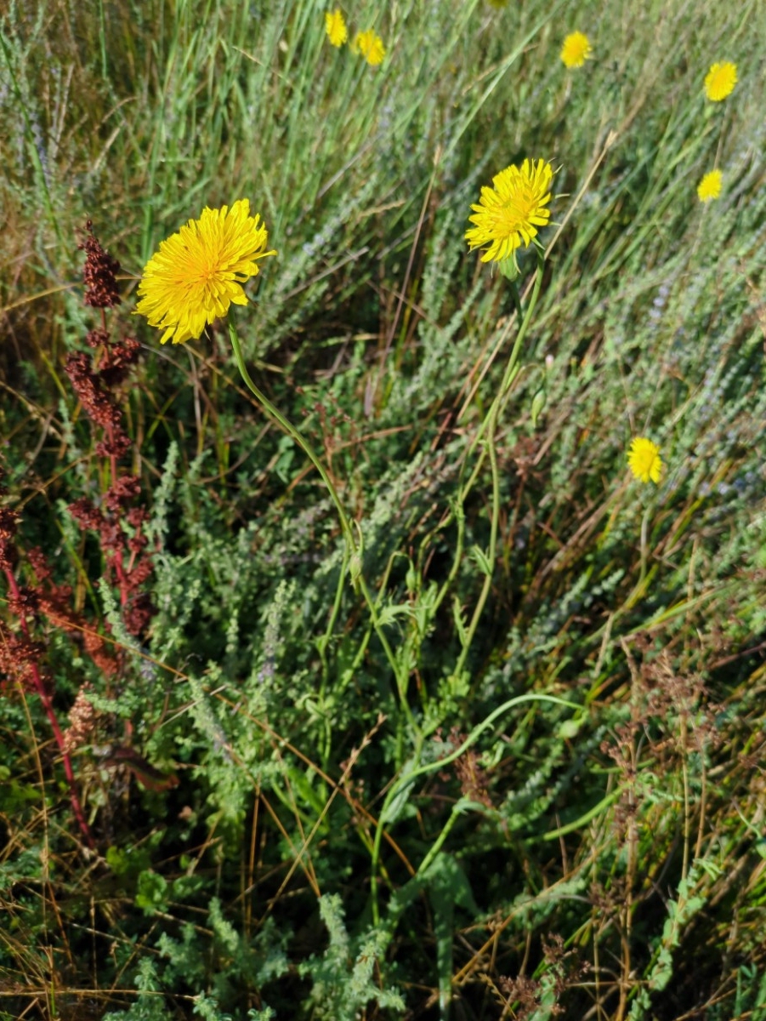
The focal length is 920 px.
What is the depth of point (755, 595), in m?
0.443
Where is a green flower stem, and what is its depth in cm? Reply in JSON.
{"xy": [491, 453], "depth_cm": 31.0}
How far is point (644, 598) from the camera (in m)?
0.480
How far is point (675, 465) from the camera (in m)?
0.467
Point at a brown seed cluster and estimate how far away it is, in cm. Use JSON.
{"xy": [111, 447], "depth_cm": 34.1}
